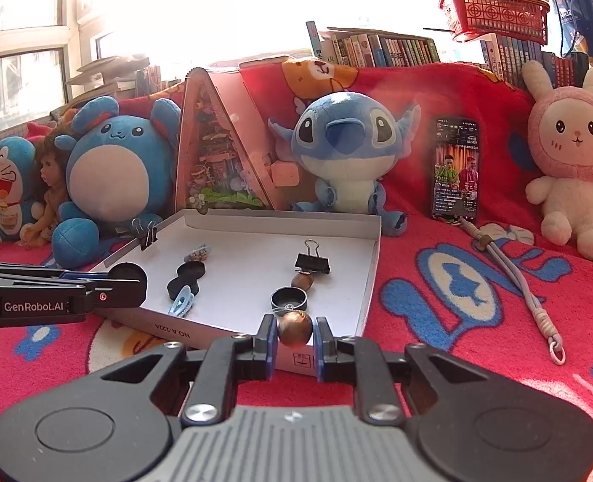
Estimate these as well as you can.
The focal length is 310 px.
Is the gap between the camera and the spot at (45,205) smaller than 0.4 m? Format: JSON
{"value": false}

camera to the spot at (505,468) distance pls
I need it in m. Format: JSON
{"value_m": 0.033}

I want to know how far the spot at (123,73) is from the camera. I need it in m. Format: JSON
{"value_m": 0.497}

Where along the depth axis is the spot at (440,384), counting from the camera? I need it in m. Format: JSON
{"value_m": 0.063}

